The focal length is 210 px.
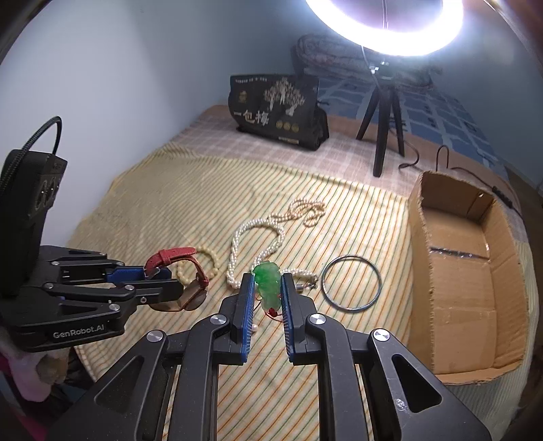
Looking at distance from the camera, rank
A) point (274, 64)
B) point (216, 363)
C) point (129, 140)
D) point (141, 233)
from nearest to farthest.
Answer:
point (216, 363) → point (141, 233) → point (129, 140) → point (274, 64)

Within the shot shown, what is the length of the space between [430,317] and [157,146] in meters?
0.659

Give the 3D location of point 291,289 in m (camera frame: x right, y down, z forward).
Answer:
(0.012, 0.032, 0.101)

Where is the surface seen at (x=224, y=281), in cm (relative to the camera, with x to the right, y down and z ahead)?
(-5.1, 6.7, 24.2)

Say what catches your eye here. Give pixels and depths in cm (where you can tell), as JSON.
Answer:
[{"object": "green pendant", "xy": [268, 283], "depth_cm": 12.1}, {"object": "box", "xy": [475, 282]}]

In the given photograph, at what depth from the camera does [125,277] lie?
0.137m

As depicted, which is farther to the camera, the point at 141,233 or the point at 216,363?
the point at 141,233

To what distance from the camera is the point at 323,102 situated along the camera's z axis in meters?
0.569

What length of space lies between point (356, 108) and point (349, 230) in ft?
1.644

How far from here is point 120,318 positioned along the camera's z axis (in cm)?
8.7

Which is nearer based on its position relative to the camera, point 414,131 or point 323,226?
point 323,226

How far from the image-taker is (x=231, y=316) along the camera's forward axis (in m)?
0.085

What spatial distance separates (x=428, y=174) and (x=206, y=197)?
346mm

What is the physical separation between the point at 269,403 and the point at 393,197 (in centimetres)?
31.4

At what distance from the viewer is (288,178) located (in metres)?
0.338

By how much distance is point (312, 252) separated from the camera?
0.246 m

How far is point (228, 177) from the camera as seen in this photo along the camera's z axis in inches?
14.20

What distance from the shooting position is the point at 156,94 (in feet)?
1.400
